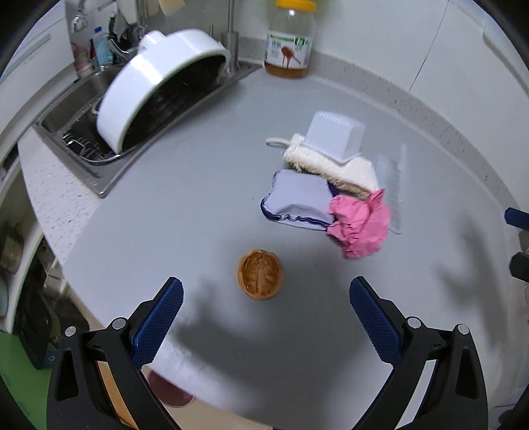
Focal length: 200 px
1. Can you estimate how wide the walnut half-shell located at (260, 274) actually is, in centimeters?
3.3 centimeters
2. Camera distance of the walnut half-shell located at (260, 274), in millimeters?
147 millimeters
